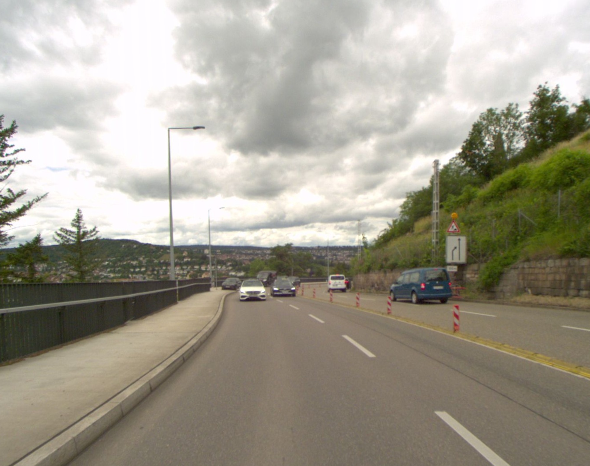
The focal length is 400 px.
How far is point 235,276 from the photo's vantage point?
6068 centimetres

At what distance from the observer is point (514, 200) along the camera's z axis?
83.1 feet

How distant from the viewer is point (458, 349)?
851 centimetres

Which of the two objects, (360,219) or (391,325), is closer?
(391,325)

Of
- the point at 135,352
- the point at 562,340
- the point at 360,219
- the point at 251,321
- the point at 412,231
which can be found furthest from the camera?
the point at 360,219

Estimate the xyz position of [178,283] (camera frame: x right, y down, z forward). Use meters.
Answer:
(-6.73, 2.96, 23.32)

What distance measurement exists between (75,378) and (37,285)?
59.3 ft

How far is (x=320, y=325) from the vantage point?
44.4 ft

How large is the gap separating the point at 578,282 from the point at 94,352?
15.9 meters

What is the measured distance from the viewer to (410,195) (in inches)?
2016

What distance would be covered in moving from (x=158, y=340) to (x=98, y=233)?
1733 centimetres

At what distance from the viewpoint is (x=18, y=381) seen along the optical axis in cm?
593

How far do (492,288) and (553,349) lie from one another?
486 inches

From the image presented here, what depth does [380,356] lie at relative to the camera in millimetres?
8074

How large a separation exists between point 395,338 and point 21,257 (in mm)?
19079

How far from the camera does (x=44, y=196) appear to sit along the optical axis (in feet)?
68.9

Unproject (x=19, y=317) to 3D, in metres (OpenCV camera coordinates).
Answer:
(-4.60, 1.43, 6.73)

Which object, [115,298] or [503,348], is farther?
[115,298]

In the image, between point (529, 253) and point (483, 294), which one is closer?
point (529, 253)

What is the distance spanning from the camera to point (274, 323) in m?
14.2

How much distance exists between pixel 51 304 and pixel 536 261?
17565mm

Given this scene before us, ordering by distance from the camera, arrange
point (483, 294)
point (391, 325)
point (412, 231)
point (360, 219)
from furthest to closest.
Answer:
point (360, 219), point (412, 231), point (483, 294), point (391, 325)

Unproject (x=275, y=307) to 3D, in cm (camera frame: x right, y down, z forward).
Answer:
(-99, 408, 2150)
